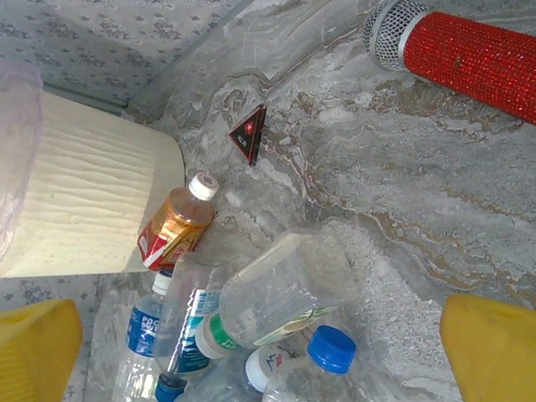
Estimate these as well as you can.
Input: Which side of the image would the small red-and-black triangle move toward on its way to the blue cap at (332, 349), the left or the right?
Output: Right
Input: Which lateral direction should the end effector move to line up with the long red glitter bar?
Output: Right
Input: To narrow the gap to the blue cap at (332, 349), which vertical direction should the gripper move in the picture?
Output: Down
